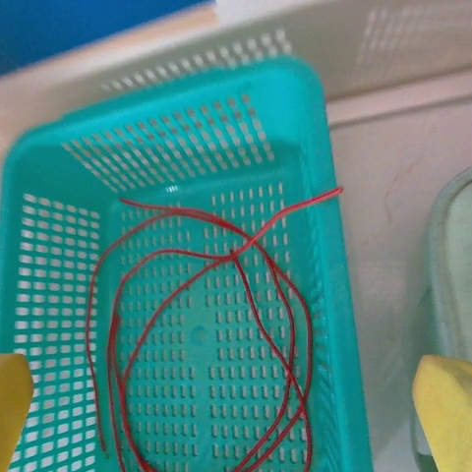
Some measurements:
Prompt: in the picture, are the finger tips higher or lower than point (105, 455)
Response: higher

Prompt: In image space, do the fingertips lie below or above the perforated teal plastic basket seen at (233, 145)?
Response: below

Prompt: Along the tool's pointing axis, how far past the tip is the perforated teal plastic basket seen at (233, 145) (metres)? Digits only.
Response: 0.244

